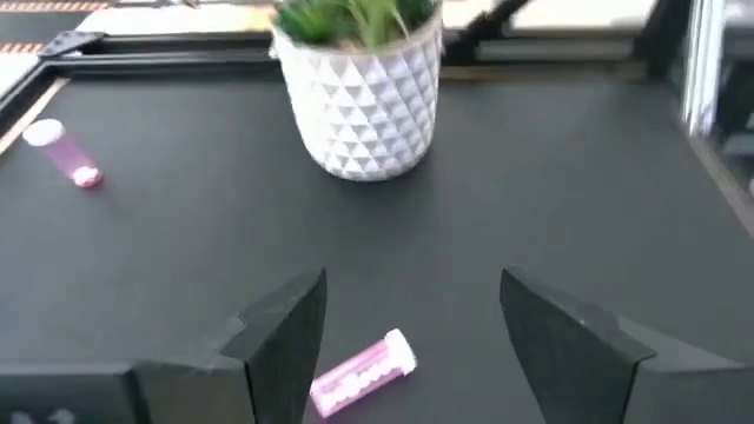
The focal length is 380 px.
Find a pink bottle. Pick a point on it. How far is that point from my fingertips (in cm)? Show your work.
Where the fingertips would meet: at (415, 282), depth ≈ 11.0 cm
Pink bottle: at (359, 376), depth ≈ 23.6 cm
Forward = object depth − fingertip depth = 23.6 − 11.0 = 12.6 cm
Right of the fingertips ≈ -2.3 cm
Down from the fingertips ≈ 8.1 cm
Distance = √(forward² + right² + down²) = √(12.6² + (-2.3)² + 8.1²) = 15.2 cm
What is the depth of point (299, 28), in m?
0.27
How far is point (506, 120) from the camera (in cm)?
38.6
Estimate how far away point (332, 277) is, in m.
0.29
